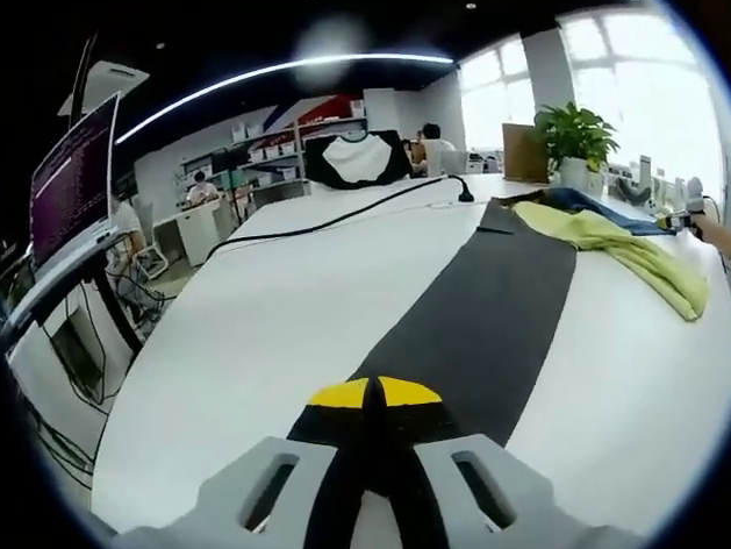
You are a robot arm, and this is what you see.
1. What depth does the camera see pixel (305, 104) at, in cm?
413.0
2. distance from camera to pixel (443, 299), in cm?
18.0
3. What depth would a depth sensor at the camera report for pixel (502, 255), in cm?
22.9
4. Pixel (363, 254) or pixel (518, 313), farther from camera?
pixel (363, 254)
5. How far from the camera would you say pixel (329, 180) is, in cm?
96.6
